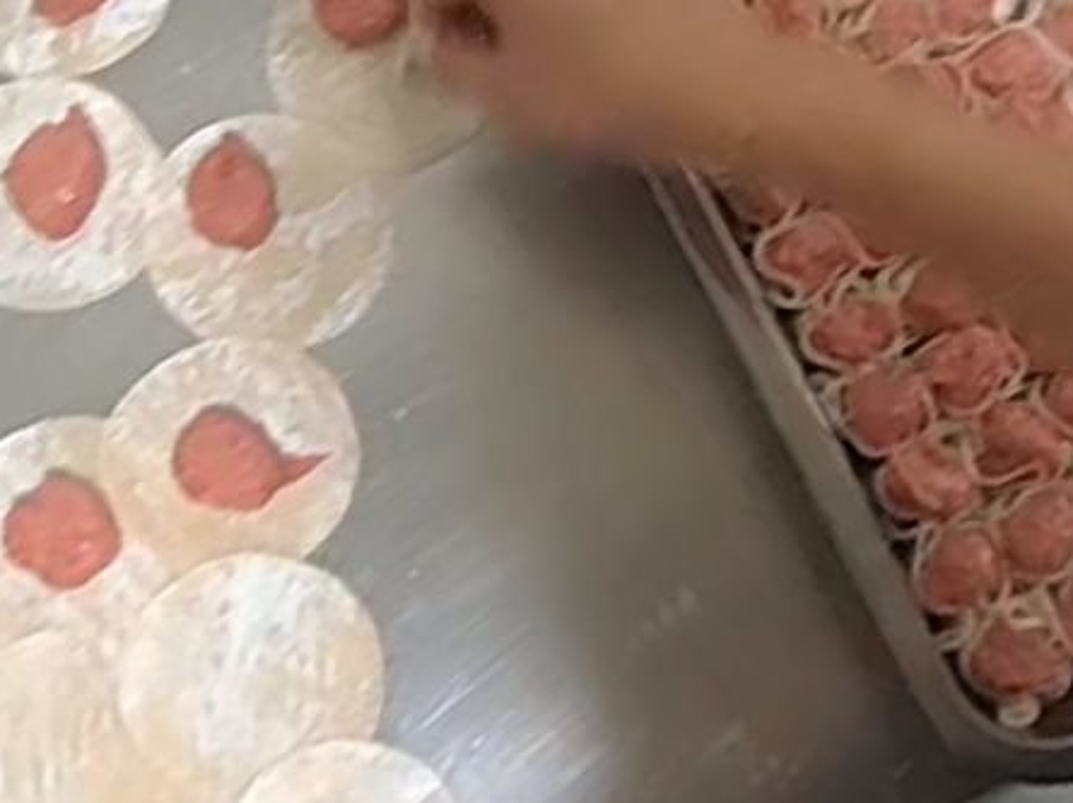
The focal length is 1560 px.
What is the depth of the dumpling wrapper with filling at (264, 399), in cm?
53.0
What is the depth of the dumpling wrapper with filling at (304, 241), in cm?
54.1
